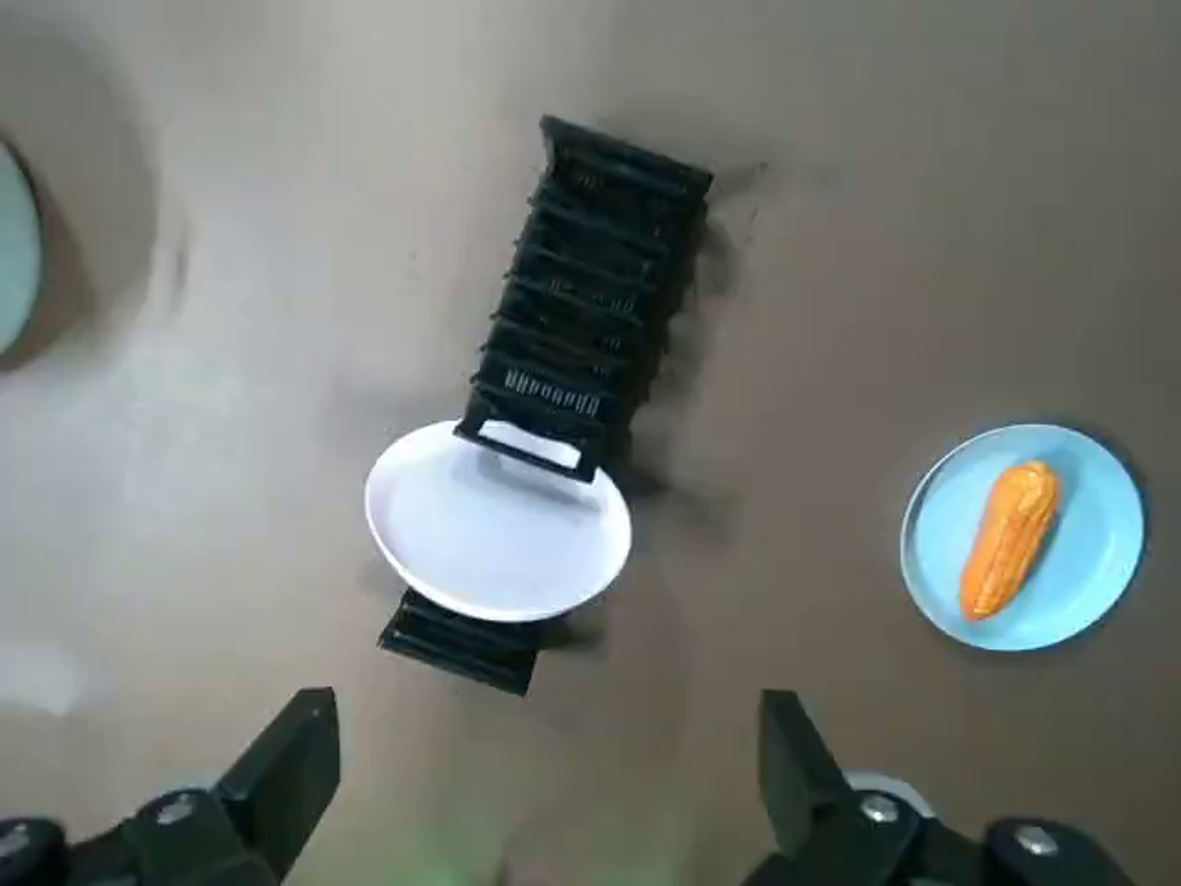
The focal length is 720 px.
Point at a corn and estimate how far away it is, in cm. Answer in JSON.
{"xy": [1010, 534], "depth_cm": 53.8}
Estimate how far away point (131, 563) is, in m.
0.620
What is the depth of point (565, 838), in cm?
64.9
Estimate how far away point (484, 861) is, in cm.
65.8
